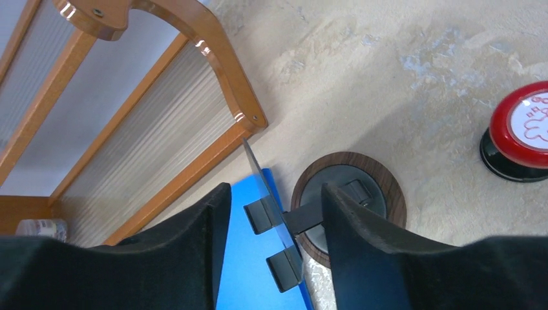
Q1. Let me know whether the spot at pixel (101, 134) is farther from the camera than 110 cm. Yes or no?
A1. No

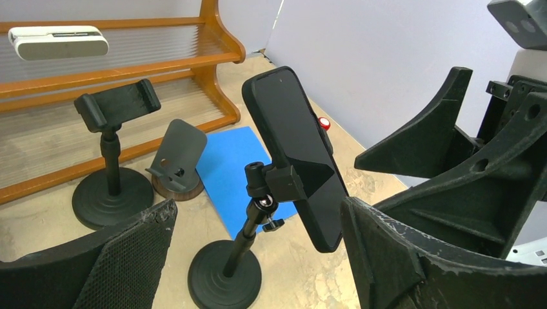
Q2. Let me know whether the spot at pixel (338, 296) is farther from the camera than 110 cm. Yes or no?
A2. No

